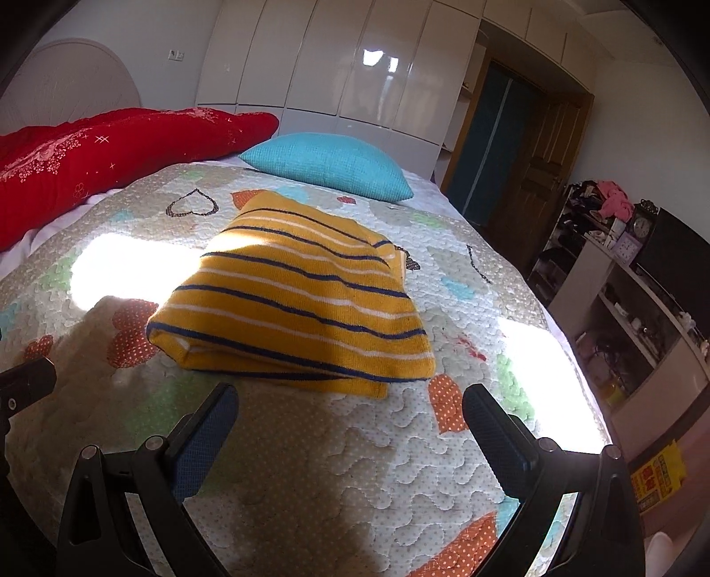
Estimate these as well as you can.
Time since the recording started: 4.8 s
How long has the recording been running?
4.8 s
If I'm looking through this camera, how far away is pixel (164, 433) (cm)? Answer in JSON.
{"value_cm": 13.3}
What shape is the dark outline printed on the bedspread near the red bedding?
A heart
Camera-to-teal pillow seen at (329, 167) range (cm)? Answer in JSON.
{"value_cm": 58.3}
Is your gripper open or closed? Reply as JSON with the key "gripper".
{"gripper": "open"}
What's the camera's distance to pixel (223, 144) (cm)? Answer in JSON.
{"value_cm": 73.2}
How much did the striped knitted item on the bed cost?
I can't tell its price from the photo.
